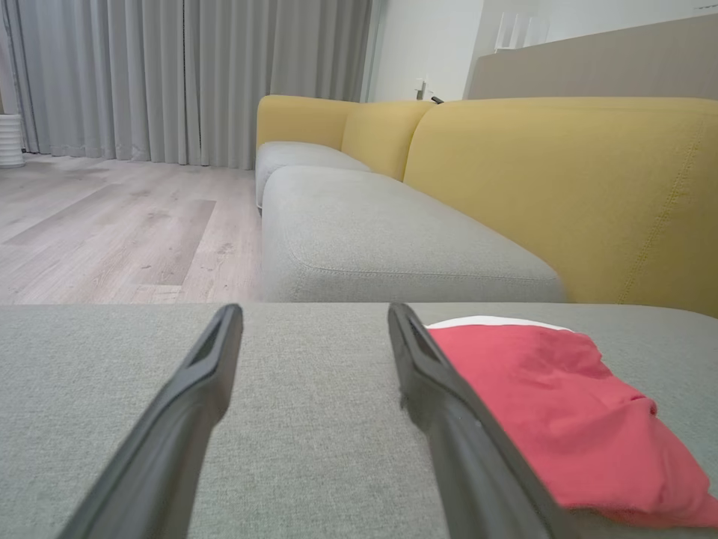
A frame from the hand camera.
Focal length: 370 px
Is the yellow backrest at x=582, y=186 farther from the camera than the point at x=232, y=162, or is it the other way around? the point at x=232, y=162
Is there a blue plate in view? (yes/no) no
